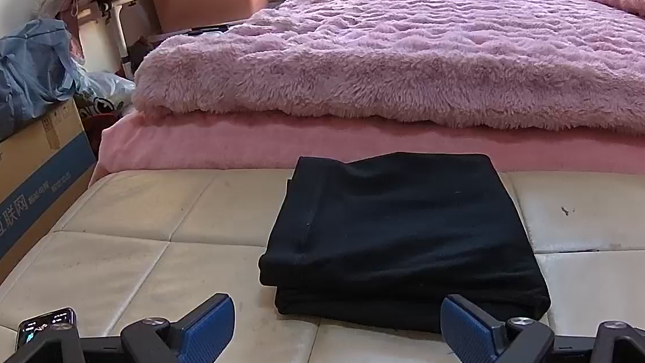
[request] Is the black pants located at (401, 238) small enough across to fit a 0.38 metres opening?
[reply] yes
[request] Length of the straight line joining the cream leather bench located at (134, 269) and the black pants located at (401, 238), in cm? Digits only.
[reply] 29.1
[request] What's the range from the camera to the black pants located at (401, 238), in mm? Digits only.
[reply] 385
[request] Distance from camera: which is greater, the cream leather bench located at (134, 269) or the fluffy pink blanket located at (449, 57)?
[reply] fluffy pink blanket
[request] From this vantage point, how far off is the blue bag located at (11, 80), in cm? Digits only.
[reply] 93.1
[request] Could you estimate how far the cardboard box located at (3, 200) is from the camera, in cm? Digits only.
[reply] 95.3
